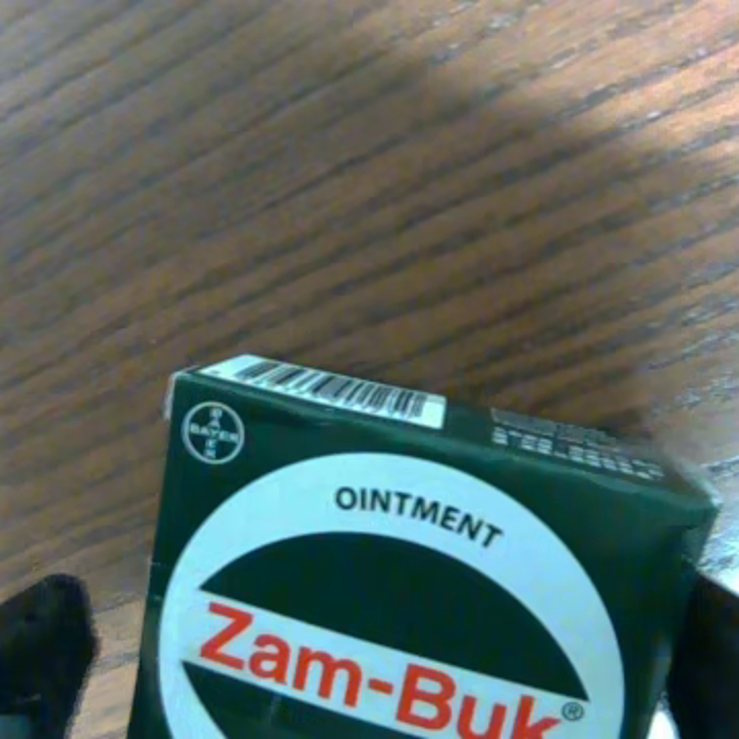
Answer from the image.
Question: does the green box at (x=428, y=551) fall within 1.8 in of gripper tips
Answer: yep

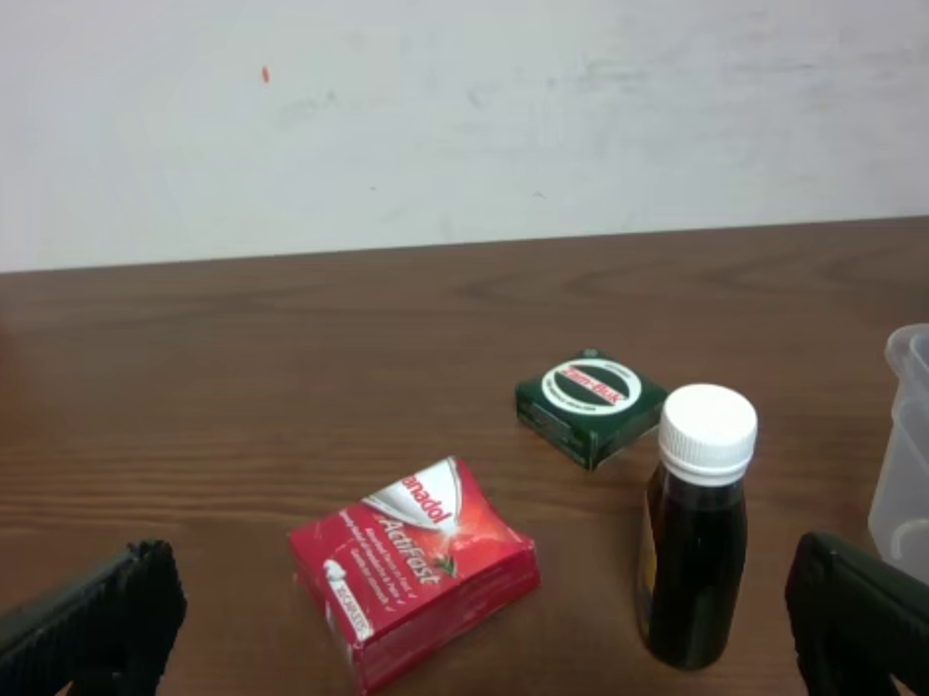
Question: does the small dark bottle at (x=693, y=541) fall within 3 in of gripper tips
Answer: nope

